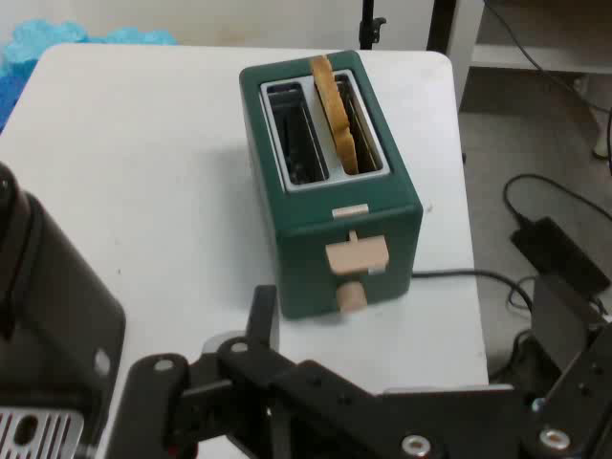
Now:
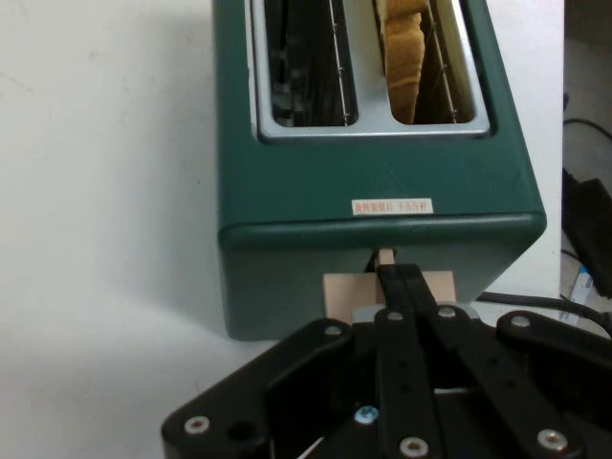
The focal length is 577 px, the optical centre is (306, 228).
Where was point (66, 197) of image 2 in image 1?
[176, 259]
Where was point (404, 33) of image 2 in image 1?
[343, 137]
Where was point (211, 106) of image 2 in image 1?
[250, 196]
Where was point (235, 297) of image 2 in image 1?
[286, 276]
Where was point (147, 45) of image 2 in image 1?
[206, 168]
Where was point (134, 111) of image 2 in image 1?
[206, 206]
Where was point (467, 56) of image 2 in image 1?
[375, 141]
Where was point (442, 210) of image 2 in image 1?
[372, 208]
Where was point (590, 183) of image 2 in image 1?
[543, 220]
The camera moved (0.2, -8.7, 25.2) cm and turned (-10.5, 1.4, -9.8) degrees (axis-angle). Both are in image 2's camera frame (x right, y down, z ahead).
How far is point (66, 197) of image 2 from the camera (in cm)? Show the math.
Same point in image 1: (176, 259)
Lens distortion: small
Corrected for the turn = (176, 259) rotated by (10.5, -1.4, 9.8) degrees = (165, 129)
Disparity in x = 165 − 66 = 99 px
Pixels from centre = 165 − 306 = -141 px
Depth = (focal length × move right − pixels from centre × move ahead) / disparity = (577 × 0.2 − (-141) × 25.2) / 99 = (115.4 − (-3553.2)) / 99 = 3668.6 / 99 = 37.1 cm
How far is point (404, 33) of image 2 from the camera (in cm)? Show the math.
Same point in image 1: (343, 137)
Lens distortion: small
Corrected for the turn = (343, 137) rotated by (10.5, -1.4, 9.8) degrees = (355, 32)
Disparity in x = 355 − 404 = -49 px
Pixels from centre = 355 − 306 = 49 px
Depth = (focal length × move right − pixels from centre × move ahead) / disparity = (577 × 0.2 − 49 × 25.2) / (-49) = (115.4 − 1234.8) / (-49) = -1119.4 / (-49) = 22.8 cm
